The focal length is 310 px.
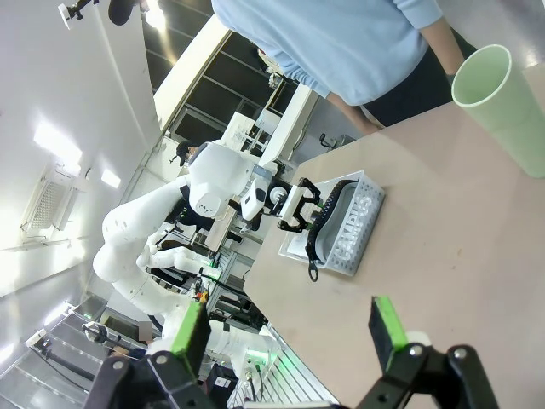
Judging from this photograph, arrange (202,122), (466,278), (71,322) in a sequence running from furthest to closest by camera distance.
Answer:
(202,122) > (71,322) > (466,278)

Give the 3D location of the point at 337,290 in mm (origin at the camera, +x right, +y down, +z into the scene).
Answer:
(134, 165, 613)

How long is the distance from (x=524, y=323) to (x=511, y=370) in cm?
5.2

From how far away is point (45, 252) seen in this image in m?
3.01

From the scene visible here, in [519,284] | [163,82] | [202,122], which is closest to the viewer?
[519,284]

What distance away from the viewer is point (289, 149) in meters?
2.05

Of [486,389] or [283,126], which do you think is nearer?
[486,389]

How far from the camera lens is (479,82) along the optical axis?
10.97 inches

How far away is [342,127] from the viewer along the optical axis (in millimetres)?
3232

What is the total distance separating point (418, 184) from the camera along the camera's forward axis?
522 millimetres

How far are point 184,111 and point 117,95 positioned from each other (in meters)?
2.18

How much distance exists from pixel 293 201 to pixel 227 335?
2.003 ft

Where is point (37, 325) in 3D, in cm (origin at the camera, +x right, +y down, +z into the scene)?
(-331.1, 159.8, 316.7)

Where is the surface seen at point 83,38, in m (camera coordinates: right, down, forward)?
(-1.737, -1.586, 2.106)

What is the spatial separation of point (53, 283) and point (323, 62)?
175.53 inches

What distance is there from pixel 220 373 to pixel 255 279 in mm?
1374

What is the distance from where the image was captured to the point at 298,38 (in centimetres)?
65.9

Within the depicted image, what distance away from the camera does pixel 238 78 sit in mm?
5526

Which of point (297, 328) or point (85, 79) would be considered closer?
point (297, 328)

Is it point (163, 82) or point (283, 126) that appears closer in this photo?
point (283, 126)

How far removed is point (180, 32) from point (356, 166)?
16.262 feet

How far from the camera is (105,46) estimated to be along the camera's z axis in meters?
2.53

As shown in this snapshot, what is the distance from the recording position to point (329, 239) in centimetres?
59.5
